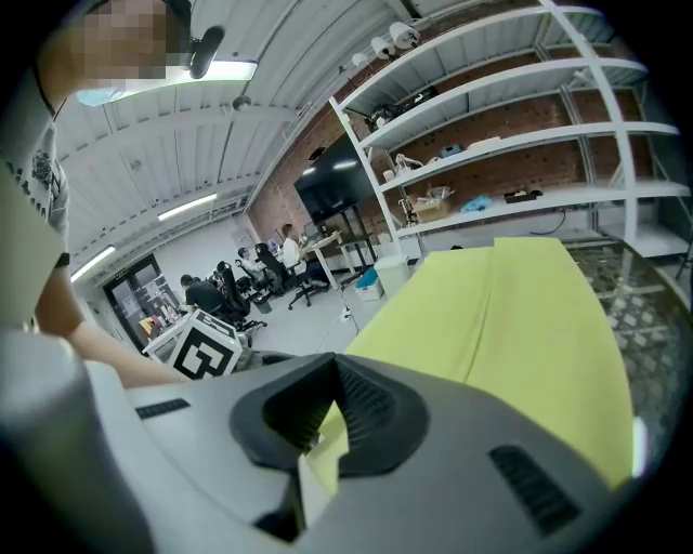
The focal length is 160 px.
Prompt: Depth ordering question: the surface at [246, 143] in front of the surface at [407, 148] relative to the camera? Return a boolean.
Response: False

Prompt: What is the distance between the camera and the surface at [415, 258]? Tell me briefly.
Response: 1.97 m from the camera.

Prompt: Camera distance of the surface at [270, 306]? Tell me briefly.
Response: Around 2.95 m.

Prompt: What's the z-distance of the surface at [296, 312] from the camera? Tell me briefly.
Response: Close to 2.37 m.

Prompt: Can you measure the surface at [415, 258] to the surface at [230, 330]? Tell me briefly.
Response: It's about 2.14 m.

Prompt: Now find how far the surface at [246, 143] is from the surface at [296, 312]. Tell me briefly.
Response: About 2.97 m apart.

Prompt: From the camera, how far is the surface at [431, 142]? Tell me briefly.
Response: It's 1.24 m away.

